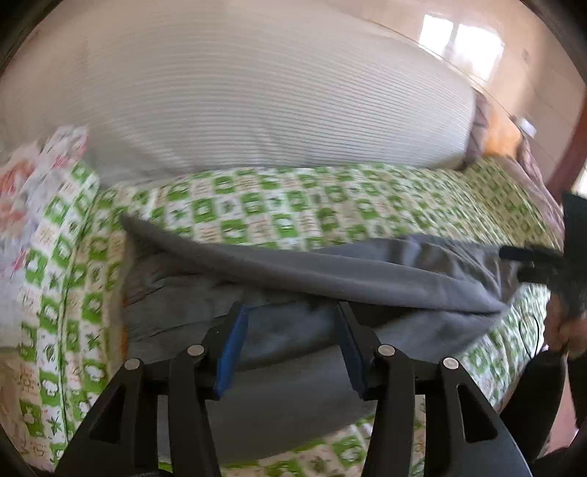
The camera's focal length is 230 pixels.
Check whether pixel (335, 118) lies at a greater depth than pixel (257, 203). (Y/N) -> Y
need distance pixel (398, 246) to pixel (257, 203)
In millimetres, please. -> 228
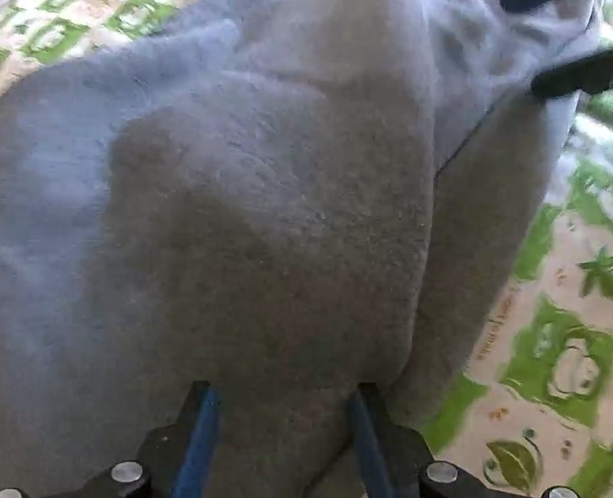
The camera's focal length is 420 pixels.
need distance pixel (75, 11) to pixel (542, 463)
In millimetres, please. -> 581
